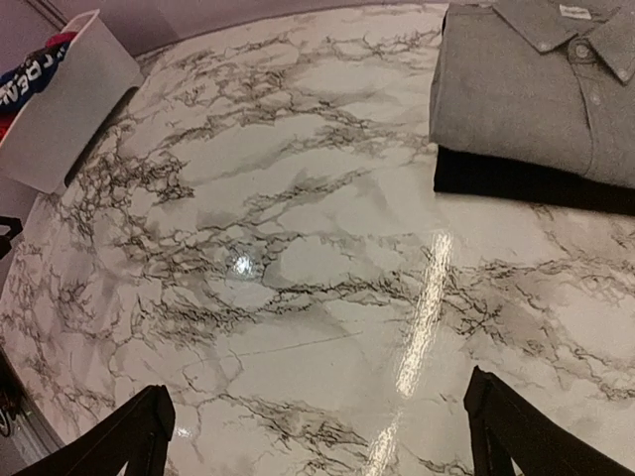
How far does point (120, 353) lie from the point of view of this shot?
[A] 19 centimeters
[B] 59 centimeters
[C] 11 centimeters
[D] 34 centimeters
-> D
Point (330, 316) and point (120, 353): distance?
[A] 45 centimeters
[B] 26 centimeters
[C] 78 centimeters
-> B
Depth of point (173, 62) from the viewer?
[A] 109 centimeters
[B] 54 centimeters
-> B
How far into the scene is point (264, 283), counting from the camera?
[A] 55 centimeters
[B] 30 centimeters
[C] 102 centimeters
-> B
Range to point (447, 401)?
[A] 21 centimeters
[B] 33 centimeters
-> A
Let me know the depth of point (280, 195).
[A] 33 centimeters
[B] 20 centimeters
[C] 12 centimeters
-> A
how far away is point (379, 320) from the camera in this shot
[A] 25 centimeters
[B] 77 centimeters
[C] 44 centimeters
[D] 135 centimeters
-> A
